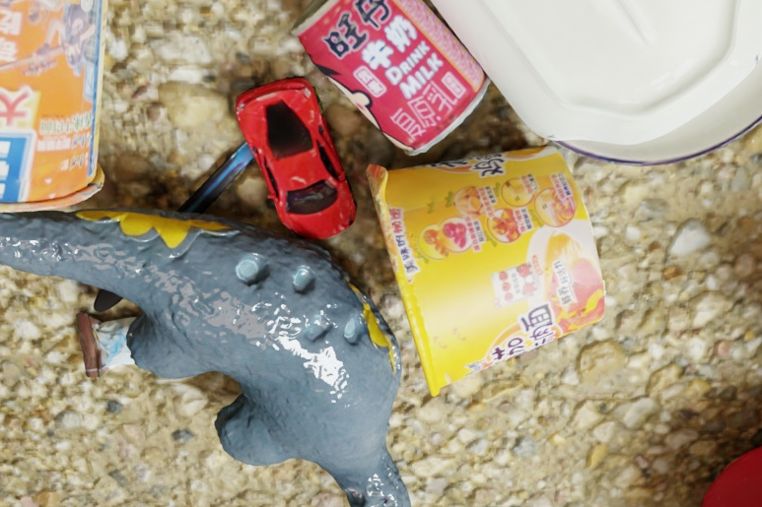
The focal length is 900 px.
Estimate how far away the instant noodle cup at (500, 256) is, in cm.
52.5
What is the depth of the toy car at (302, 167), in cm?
53.7
